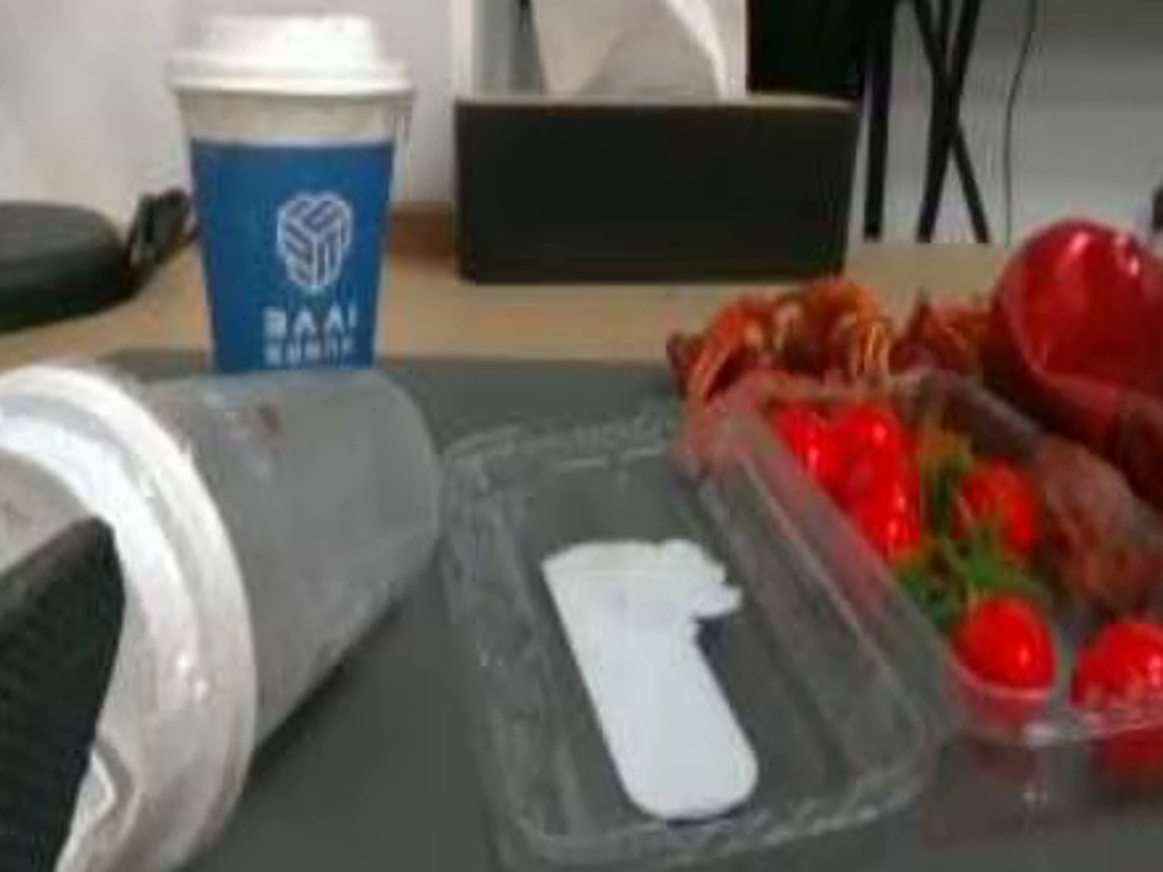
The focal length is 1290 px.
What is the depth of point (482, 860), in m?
0.299
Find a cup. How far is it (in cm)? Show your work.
Location: (297, 104)
Endpoints: (196, 194), (387, 194)
Size in pixels = 387 − 196 = 191 px
Actual size ≈ 6.7 cm
Depth = focal length × actual size ÷ size in pixels = 1290 × 6.7 ÷ 191 = 45.3 cm
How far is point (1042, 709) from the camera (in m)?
0.298
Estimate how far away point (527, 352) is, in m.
0.621
